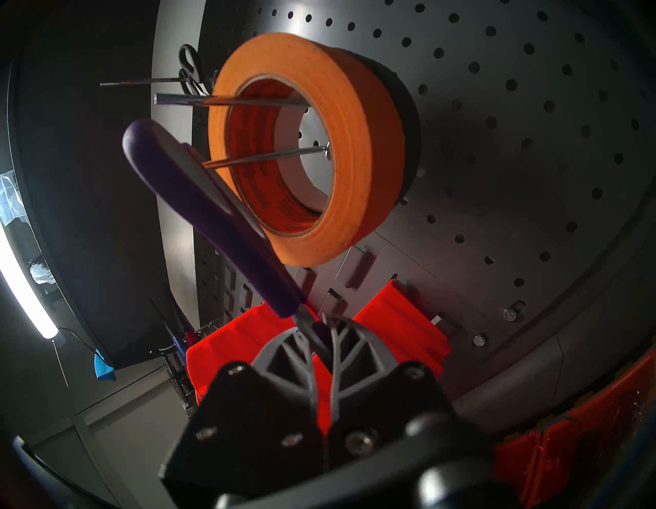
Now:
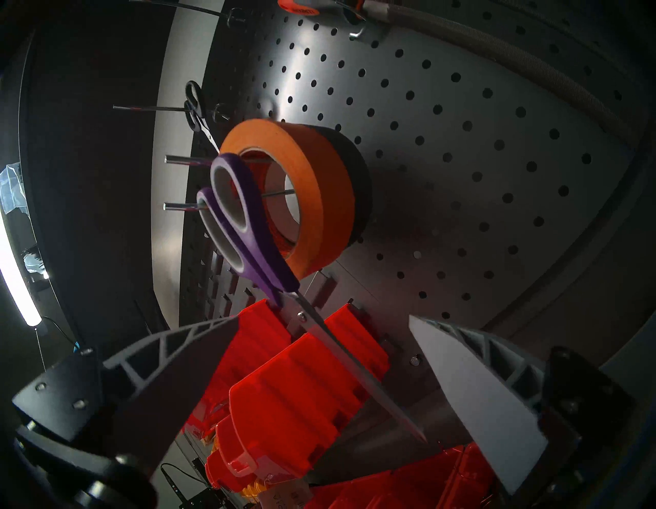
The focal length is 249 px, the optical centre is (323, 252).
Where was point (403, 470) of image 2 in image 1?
hidden
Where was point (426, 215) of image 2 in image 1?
[491, 158]
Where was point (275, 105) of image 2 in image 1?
hidden
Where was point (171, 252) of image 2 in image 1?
[184, 248]
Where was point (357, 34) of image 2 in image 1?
out of view
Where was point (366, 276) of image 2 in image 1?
[413, 245]
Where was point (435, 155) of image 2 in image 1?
[495, 83]
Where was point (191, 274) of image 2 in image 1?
[205, 266]
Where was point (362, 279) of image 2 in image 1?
[408, 249]
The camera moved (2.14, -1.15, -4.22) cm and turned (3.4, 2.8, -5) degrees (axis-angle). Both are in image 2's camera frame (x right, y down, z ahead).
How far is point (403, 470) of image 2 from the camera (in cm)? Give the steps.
Same point in image 1: hidden, so can't triangulate
Estimated depth ~ 22.7 cm
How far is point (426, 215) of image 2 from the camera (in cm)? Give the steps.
Same point in image 1: (491, 158)
Lens distortion: too large to triangulate
Estimated depth ~ 19.5 cm
